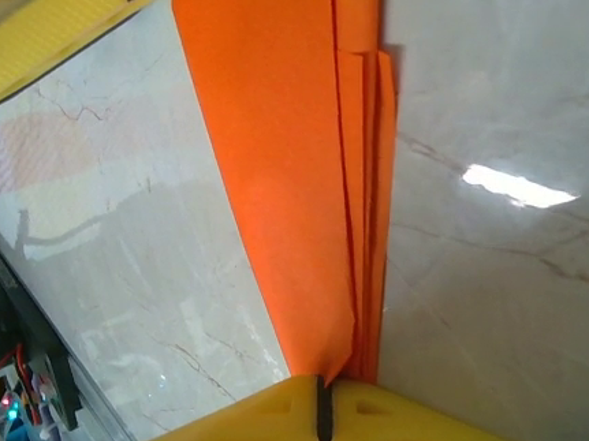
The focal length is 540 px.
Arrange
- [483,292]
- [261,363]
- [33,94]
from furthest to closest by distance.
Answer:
[33,94] → [261,363] → [483,292]

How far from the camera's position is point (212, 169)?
0.103 metres

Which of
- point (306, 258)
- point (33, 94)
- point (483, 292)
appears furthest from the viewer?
point (33, 94)

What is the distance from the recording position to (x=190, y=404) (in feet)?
0.537

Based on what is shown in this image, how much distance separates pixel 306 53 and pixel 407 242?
2.8cm

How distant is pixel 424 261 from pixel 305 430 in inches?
1.07

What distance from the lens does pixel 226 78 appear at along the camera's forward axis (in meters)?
0.085

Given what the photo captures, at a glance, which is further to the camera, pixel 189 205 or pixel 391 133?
pixel 189 205

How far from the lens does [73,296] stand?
24.5 centimetres

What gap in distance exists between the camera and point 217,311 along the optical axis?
0.125m

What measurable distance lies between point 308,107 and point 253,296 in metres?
0.048

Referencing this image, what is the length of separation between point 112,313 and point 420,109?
0.167 m

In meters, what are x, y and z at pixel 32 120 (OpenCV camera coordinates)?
(-0.096, -0.037, 0.198)

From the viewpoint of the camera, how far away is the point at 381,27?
6.0 cm

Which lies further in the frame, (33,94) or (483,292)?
(33,94)

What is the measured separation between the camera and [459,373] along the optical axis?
0.229 ft

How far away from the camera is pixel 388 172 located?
6.7 cm

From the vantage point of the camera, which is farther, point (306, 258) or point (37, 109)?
point (37, 109)

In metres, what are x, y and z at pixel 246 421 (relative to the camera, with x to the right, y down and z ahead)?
(-0.006, 0.027, 0.074)

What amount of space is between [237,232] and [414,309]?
0.043 meters

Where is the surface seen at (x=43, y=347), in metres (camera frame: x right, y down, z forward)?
(-0.142, 0.072, 0.311)

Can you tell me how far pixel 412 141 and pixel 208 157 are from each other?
0.051 metres

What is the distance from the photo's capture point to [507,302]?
0.196 ft
